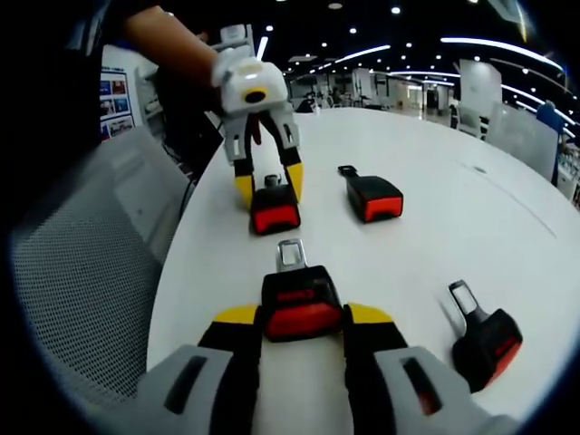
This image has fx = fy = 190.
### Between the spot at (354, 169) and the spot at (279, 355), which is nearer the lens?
The spot at (279, 355)

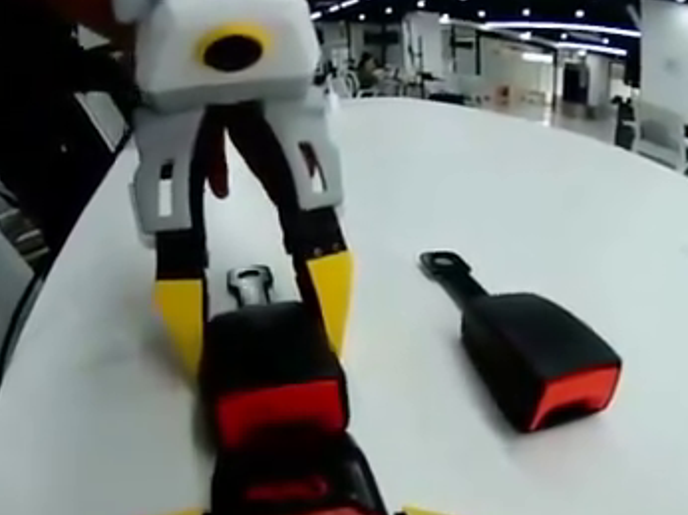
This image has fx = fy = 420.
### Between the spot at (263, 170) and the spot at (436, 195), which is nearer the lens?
The spot at (263, 170)

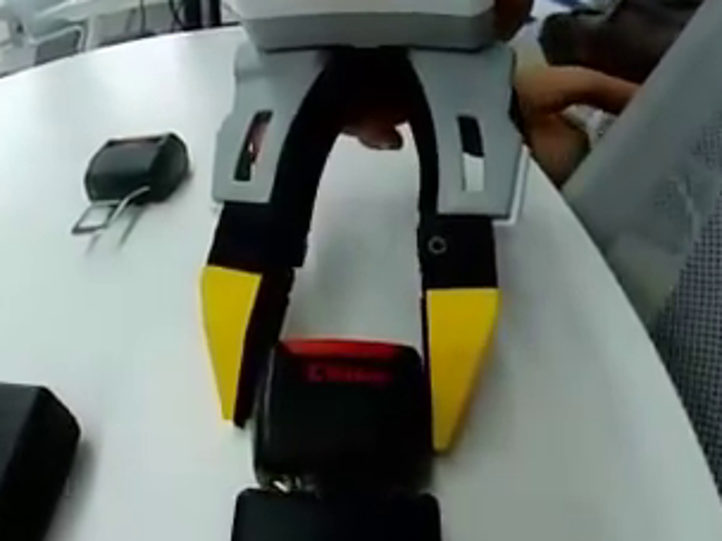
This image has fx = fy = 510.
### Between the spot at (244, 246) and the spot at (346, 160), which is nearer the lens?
The spot at (244, 246)

